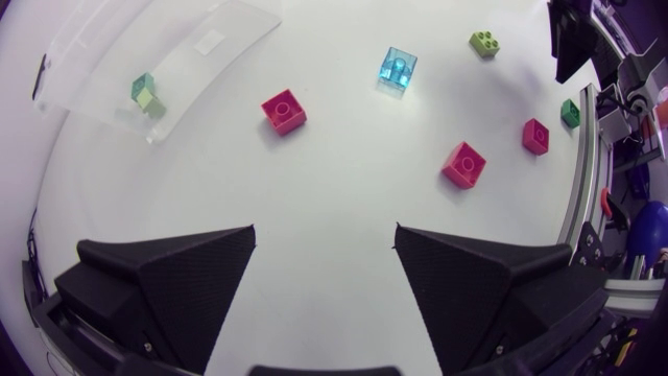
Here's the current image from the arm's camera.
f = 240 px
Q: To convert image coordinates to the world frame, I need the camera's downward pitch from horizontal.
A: 81°
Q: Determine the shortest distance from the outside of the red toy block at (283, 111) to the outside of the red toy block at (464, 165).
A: 13.6 centimeters
